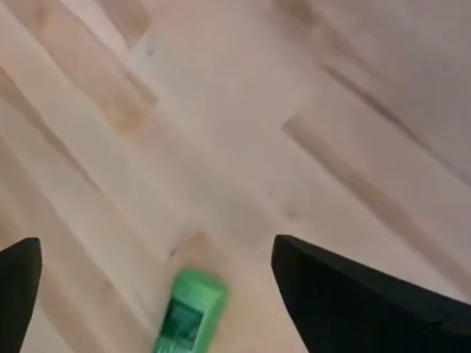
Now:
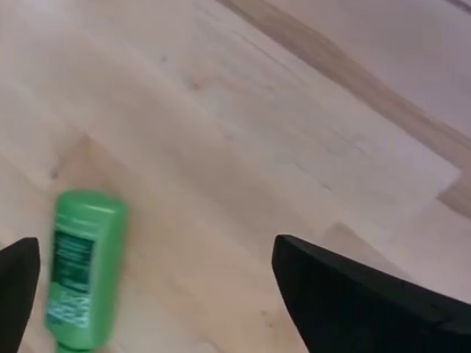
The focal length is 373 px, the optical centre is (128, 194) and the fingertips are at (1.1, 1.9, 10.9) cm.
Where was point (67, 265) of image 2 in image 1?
[179, 326]
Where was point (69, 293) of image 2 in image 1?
[177, 346]
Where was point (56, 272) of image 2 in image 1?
[167, 329]
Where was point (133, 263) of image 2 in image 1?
[224, 332]
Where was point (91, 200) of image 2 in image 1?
[202, 281]
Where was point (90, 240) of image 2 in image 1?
[199, 312]
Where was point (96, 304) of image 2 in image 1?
out of view
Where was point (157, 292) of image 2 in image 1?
out of view
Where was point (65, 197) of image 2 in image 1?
[182, 274]
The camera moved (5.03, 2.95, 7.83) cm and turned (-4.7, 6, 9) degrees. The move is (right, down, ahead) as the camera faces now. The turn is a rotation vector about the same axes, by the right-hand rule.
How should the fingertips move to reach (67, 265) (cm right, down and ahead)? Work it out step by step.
In image 1: (179, 326)
Lens distortion: small
Without the rotation = (179, 326) rotated by (4.7, -6, -9) degrees = (156, 285)
Disparity in x = 156 - 67 = 89 px
Pixels from centre = 156 - 128 = 28 px
Depth = (focal length * move right - pixels from centre * move ahead) / disparity = (373 * 5.03 - 28 * 7.83) / 89 = (1876.19 - 219.24) / 89 = 1656.95 / 89 = 18.6 cm
Right of the camera = (x - centre x) * depth / focal length = (67 - 128) * 18.6 / 373 = -3.0 cm
Down from the camera = (y - centre y) * depth / focal length = (265 - 194) * 18.6 / 373 = 3.5 cm
Offset = (right, down, depth) - fingertips = (-3.0, 3.5, 18.6) - (1.1, 1.9, 10.9) = (-4.1, 1.6, 7.7) cm
Would closing now pinch that exact spot? no
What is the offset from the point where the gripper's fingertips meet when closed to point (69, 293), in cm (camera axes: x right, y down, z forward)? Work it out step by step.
In image 1: (177, 346)
Lens distortion: small
Without the rotation = (177, 346) rotated by (4.7, -6, -9) degrees = (157, 304)
Disparity in x = 157 - 69 = 88 px
Pixels from centre = 157 - 128 = 29 px
Depth = (focal length * move right - pixels from centre * move ahead) / disparity = (373 * 5.03 - 29 * 7.83) / 88 = (1876.19 - 227.07) / 88 = 1649.12 / 88 = 18.7 cm
Right of the camera = (x - centre x) * depth / focal length = (69 - 128) * 18.7 / 373 = -3.0 cm
Down from the camera = (y - centre y) * depth / focal length = (293 - 194) * 18.7 / 373 = 5.0 cm
Offset = (right, down, depth) - fingertips = (-3.0, 5.0, 18.7) - (1.1, 1.9, 10.9) = (-4.1, 3.1, 7.8) cm
Would closing now pinch that exact spot? no
